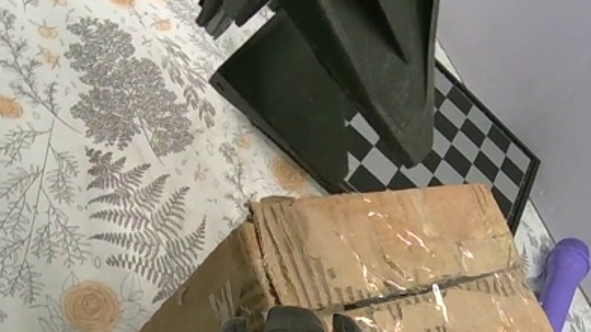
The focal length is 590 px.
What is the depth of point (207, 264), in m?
0.27
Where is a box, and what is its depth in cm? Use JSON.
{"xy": [421, 263], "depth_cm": 27.9}
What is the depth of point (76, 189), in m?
0.45
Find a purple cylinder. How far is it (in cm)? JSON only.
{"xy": [569, 261], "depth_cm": 68.6}
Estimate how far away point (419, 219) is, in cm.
29.0
